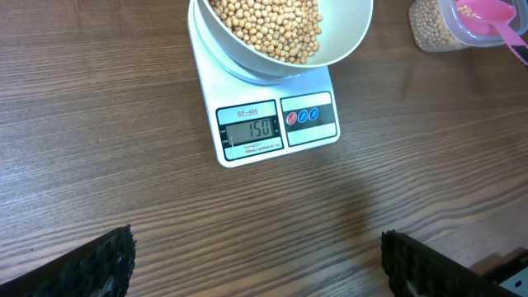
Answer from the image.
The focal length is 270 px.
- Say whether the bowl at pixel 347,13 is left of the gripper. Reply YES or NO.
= NO
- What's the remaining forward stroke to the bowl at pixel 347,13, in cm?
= 23.4
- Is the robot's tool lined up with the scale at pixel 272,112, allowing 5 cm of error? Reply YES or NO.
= YES
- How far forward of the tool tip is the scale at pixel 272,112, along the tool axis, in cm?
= 21.0
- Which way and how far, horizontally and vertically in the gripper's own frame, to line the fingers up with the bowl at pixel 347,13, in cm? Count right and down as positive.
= [8.4, -7.7]
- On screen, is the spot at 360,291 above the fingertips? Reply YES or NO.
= NO
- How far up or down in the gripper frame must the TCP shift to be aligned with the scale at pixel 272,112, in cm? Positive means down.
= 2.1
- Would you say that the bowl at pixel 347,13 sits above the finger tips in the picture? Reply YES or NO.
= YES
